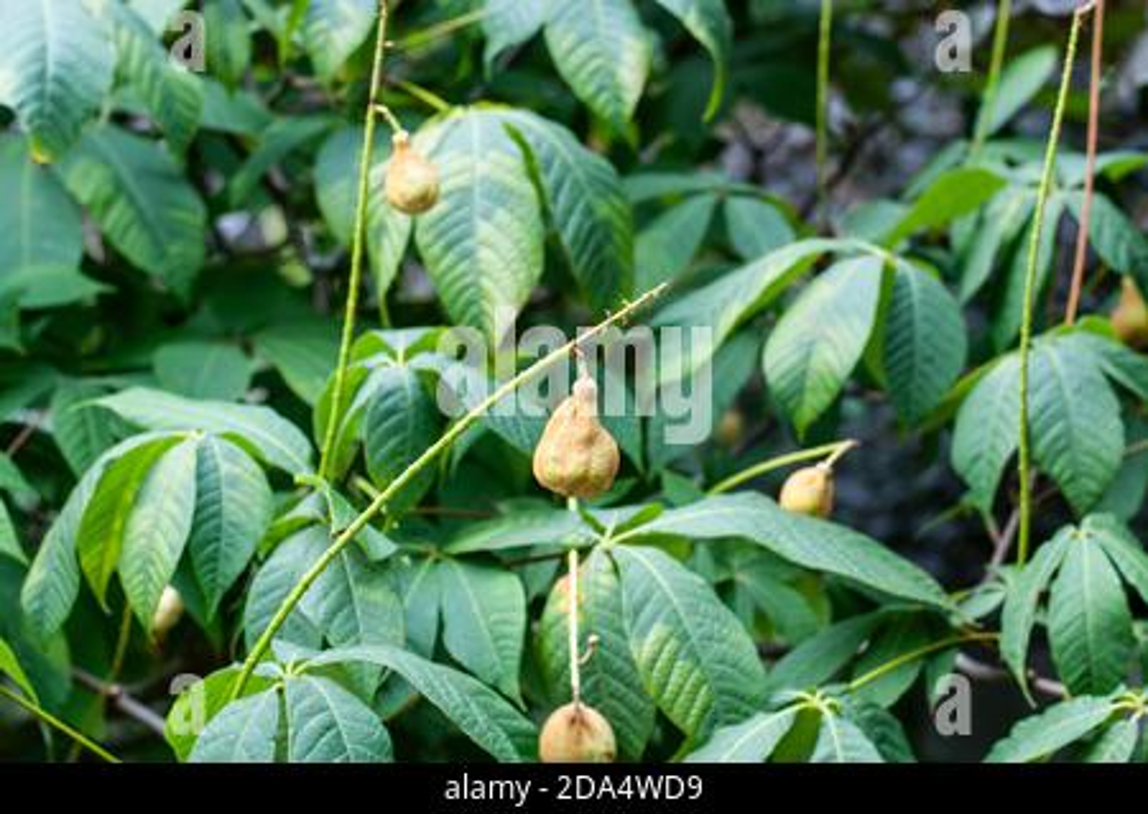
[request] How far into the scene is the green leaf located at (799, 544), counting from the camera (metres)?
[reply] 1.187m
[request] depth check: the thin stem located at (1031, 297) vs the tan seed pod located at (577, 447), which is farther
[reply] the thin stem
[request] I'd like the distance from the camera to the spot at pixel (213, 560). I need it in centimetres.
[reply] 115.5cm
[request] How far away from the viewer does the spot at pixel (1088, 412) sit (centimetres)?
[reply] 126.1cm
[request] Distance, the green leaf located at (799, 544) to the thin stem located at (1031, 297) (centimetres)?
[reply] 16.1cm
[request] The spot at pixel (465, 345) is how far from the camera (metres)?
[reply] 1.253m
